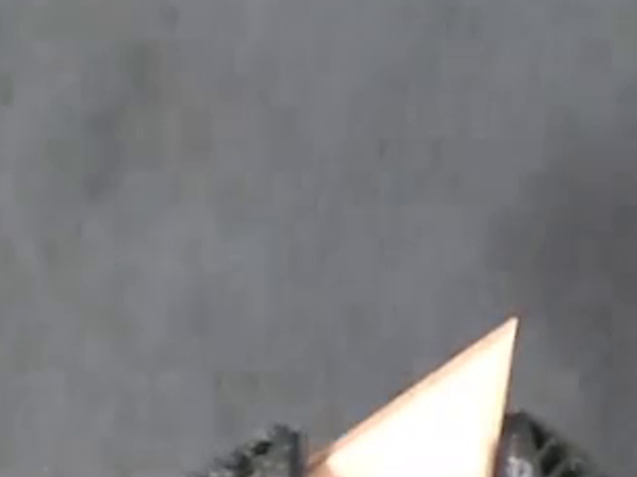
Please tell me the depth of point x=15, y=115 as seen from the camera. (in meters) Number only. 0.173
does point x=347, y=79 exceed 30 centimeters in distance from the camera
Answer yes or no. No
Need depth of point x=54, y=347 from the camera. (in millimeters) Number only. 180
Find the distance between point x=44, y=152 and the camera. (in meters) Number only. 0.174
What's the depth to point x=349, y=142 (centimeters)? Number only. 16.5
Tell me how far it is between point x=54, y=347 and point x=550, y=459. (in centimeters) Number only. 10.2
